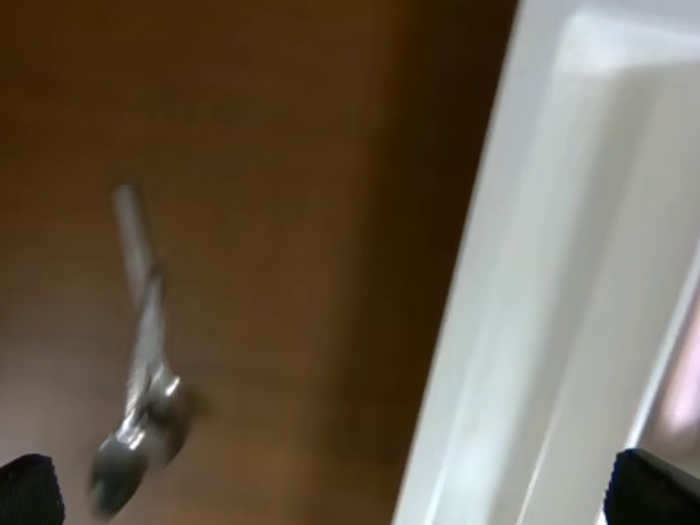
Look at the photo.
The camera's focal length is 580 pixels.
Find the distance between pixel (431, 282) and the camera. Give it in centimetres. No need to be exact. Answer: about 28 centimetres
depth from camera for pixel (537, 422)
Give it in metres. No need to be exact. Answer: about 0.30 metres
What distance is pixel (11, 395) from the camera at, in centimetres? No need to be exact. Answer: about 29 centimetres
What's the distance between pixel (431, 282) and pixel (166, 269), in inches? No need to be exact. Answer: about 5 inches
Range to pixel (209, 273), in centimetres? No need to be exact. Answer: about 28 centimetres
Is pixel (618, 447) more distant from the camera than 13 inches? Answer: no
